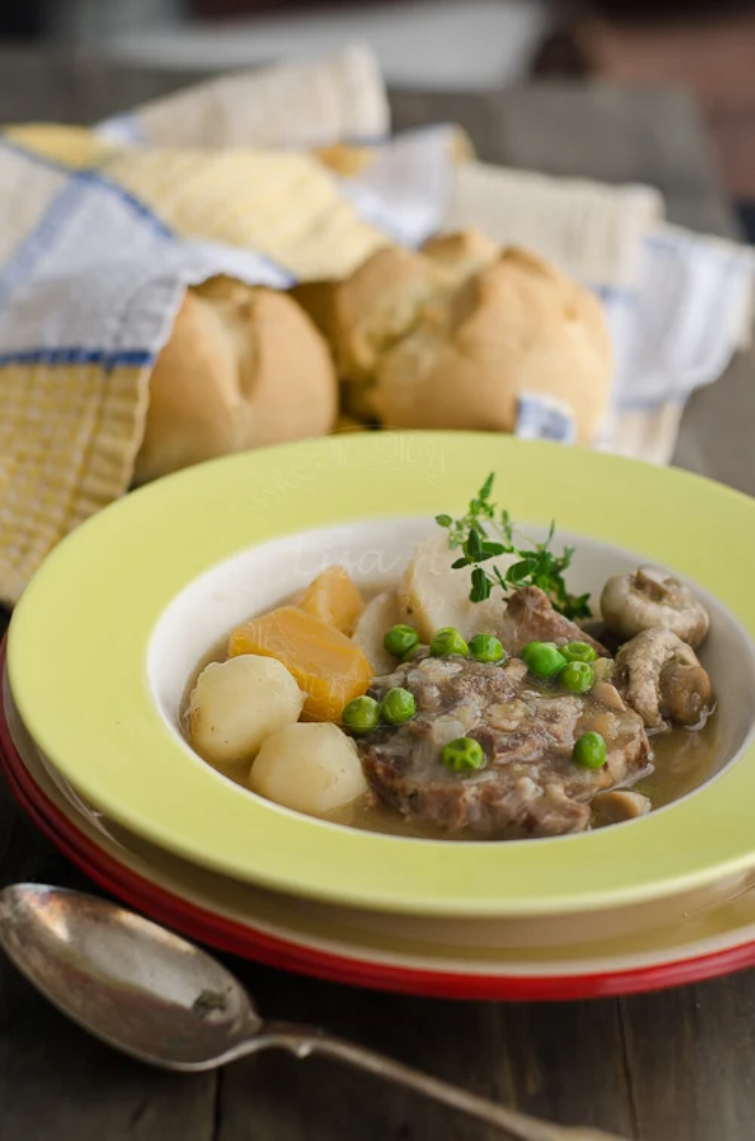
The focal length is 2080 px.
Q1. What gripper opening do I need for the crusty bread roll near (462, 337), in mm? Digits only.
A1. 77

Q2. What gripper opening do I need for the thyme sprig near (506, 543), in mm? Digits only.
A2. 35

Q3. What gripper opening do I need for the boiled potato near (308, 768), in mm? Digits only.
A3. 31

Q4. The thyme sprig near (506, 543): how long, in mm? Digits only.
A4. 58

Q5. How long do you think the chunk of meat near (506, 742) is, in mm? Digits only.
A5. 82

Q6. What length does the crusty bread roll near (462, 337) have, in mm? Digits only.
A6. 117

